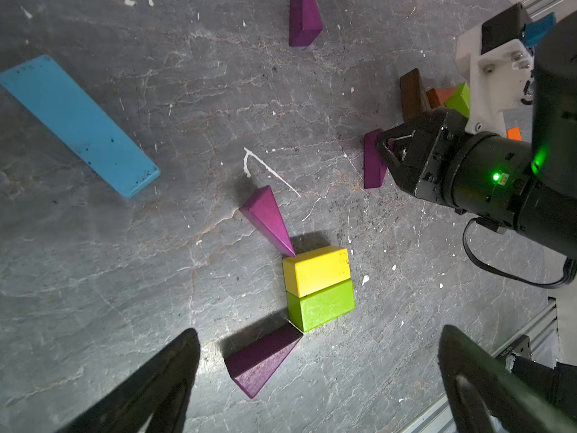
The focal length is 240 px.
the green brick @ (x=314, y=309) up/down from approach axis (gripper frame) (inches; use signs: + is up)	-3
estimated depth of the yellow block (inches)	9
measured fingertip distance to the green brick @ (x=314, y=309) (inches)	5
